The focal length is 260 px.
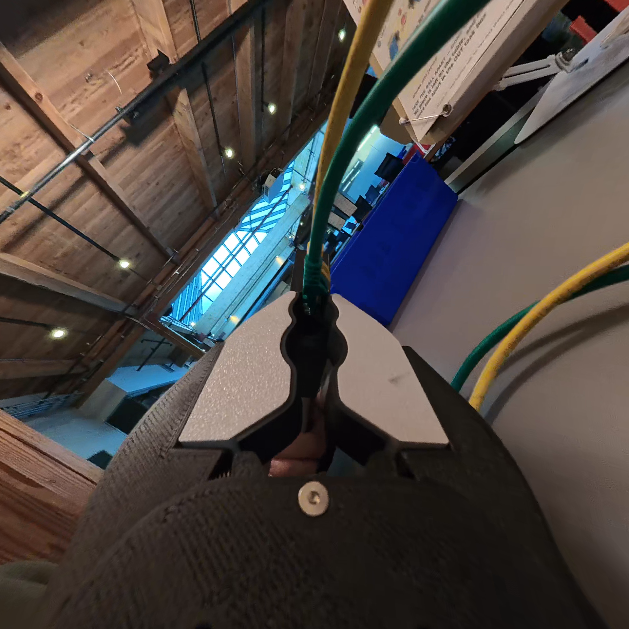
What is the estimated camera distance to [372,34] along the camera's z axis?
6.8 cm

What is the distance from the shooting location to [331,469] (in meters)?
0.248

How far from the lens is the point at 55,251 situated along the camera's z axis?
10.132 ft

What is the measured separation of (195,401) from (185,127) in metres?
4.473

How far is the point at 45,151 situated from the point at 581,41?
3.873m

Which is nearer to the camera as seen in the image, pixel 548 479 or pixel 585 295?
pixel 548 479

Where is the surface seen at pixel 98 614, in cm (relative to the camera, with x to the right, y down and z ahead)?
(-3.1, 4.3, 3.8)

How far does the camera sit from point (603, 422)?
3.79 inches

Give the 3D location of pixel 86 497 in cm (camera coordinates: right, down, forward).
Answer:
(-54.7, 44.0, 63.4)

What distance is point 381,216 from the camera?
37.0cm

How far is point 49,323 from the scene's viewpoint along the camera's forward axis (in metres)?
3.662

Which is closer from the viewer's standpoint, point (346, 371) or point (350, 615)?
point (350, 615)

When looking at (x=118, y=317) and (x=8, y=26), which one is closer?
(x=8, y=26)

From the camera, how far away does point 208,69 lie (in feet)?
11.063

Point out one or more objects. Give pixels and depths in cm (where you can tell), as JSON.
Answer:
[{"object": "yellow cord", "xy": [337, 102]}, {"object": "table", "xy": [544, 238], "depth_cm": 18.9}, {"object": "green cord", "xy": [340, 153]}, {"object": "printed sheet", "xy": [442, 68], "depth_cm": 30.0}, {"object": "blue bin", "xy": [391, 238], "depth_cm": 37.2}]

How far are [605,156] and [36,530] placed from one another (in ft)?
3.486

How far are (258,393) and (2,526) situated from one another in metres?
0.911

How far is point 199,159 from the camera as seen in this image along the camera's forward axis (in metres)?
3.858
